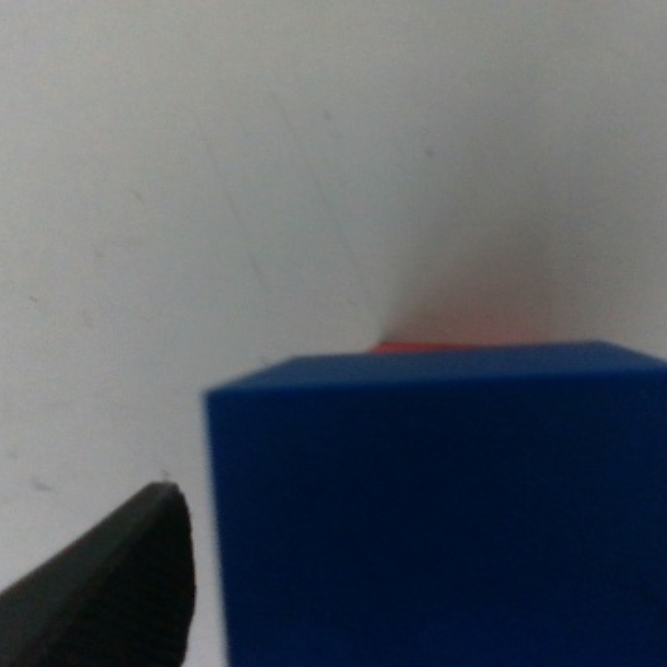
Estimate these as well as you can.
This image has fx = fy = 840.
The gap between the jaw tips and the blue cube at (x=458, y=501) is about 1.0 centimeters.
